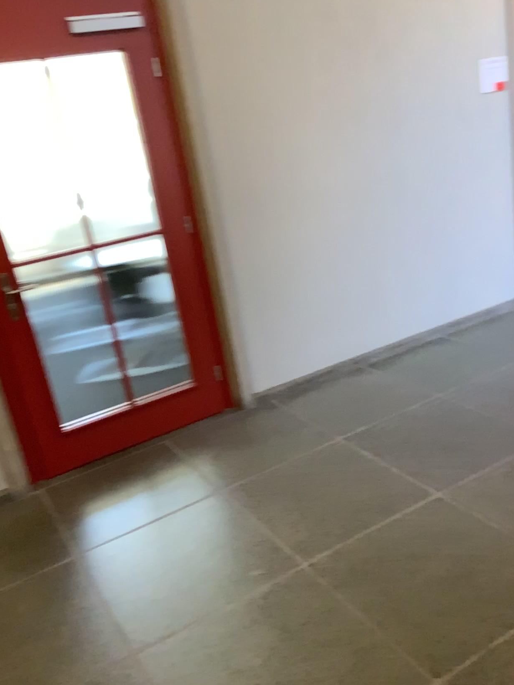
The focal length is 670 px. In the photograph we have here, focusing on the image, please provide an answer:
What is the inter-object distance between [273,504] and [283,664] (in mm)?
897

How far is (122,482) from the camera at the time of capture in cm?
328

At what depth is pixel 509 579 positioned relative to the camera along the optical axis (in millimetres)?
2220

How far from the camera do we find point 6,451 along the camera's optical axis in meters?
3.31

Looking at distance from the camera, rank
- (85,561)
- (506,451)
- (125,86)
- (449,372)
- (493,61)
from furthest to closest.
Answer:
(493,61) > (449,372) > (125,86) > (506,451) > (85,561)

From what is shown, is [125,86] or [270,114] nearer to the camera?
[125,86]

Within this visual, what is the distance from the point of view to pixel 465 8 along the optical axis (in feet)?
13.0

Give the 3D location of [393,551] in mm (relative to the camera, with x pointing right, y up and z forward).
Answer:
(502, -771, 2453)

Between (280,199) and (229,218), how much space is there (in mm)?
334

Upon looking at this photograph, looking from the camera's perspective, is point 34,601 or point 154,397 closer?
point 34,601

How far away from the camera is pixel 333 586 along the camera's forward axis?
2336mm

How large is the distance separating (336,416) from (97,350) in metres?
1.31

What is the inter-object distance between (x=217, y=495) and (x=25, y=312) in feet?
4.14

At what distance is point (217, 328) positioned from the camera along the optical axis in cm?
378

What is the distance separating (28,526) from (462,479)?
76.2 inches

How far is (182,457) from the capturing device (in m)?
3.44

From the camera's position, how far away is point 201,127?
346 centimetres

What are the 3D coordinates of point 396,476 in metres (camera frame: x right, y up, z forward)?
(0.62, -0.59, 2.94)

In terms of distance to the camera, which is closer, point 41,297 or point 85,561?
point 85,561

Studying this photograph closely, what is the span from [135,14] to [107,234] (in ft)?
3.45

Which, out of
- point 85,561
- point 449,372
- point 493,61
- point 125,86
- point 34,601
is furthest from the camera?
point 493,61

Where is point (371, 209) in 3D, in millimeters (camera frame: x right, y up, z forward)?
(705, 822, 4084)

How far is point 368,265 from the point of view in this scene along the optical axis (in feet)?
13.6
